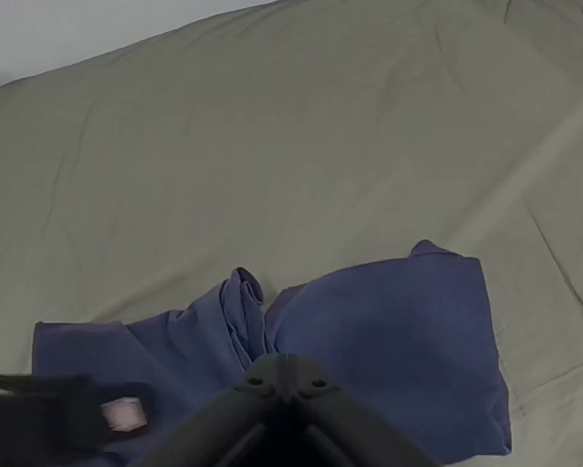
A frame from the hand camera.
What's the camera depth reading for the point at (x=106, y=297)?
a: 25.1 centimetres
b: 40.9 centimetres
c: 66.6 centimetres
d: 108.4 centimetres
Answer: b
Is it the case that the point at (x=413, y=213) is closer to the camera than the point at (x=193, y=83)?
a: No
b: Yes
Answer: b
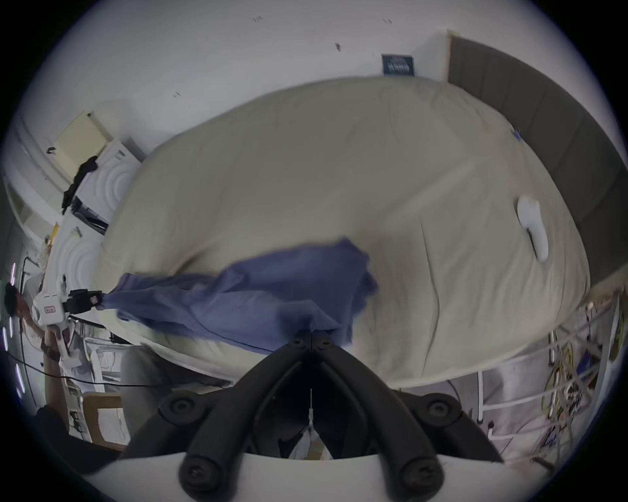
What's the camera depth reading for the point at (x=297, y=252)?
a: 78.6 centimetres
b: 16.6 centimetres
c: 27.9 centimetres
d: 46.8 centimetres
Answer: c
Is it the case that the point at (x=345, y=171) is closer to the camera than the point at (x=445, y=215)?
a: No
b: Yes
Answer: a
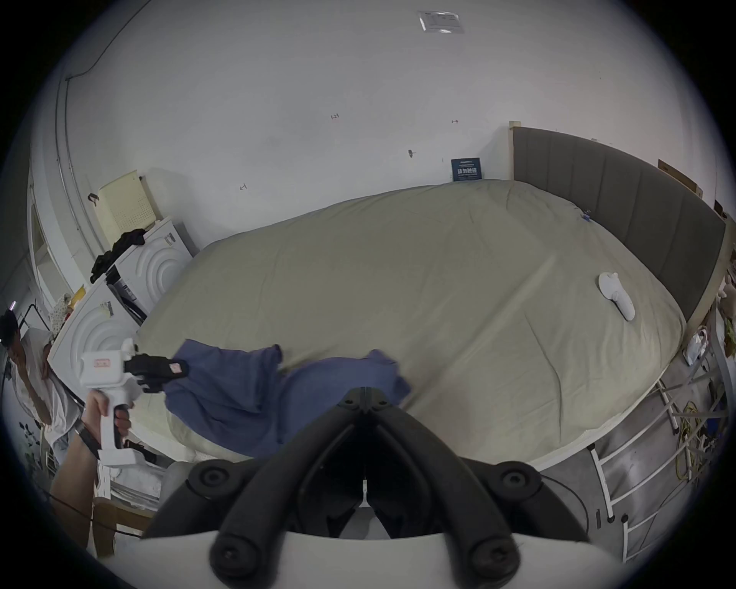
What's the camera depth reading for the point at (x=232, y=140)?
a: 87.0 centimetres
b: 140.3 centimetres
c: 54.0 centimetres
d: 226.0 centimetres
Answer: a
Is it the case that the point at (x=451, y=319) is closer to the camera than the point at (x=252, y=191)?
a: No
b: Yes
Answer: b
